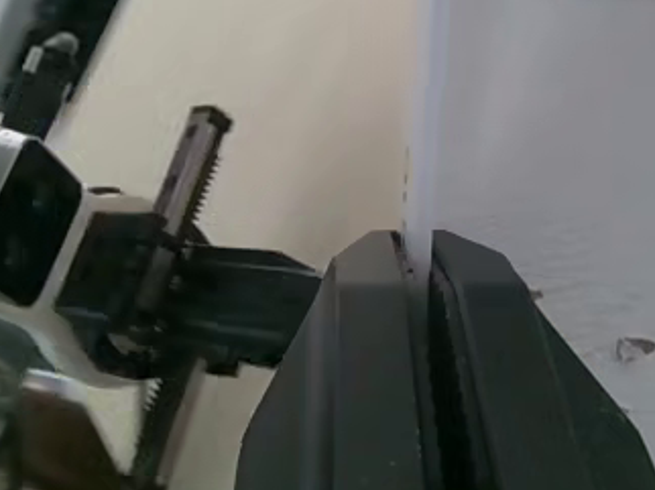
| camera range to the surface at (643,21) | 107 mm |
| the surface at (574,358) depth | 71 mm |
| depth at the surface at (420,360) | 76 mm |
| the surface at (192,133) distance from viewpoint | 267 mm |
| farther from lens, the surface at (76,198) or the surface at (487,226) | the surface at (76,198) |
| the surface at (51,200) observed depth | 231 mm |
